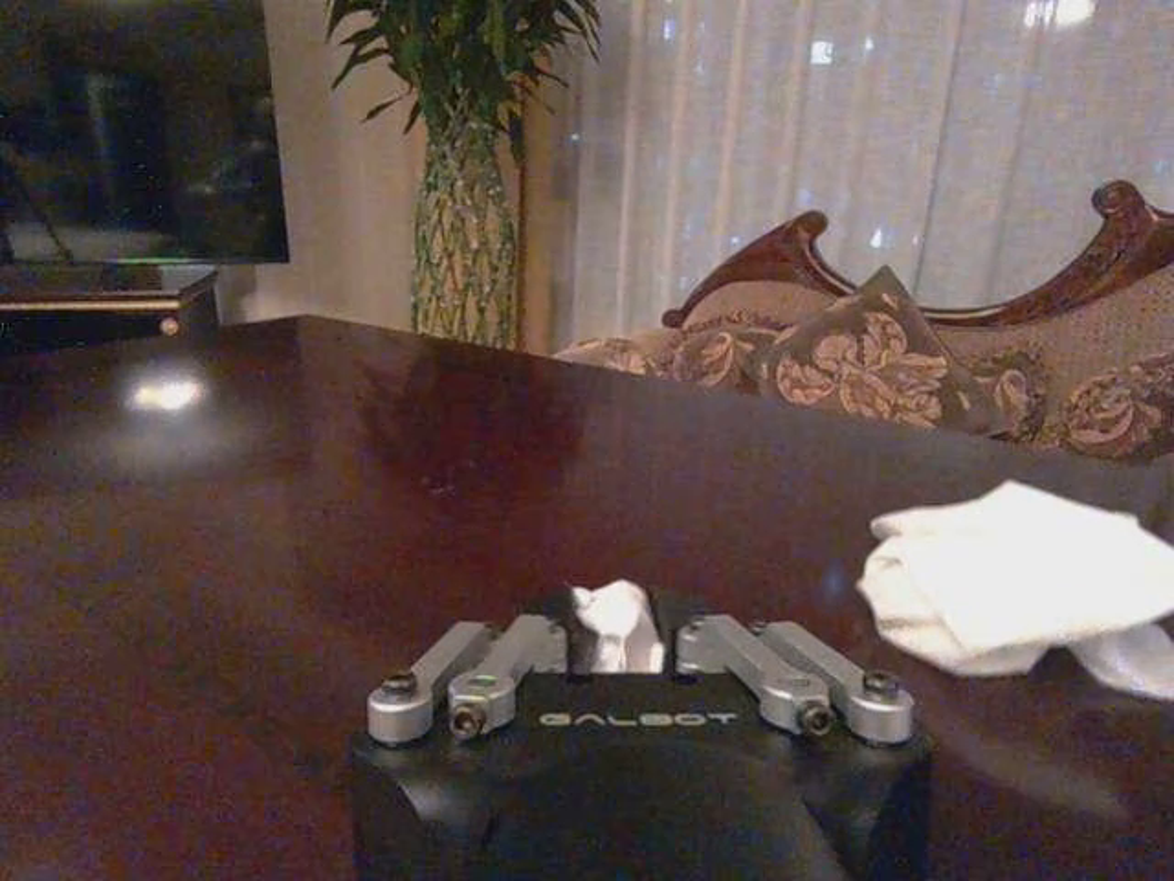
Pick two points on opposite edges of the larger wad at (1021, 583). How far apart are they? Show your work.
Physical size ≈ 5.8 cm
Edges: (1011, 674), (1033, 488)
Size in pixels = √((1033 - 1011)² + (674 - 488)²) = 187 px
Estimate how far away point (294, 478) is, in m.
0.34
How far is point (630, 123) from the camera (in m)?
2.47
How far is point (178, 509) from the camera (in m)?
0.30
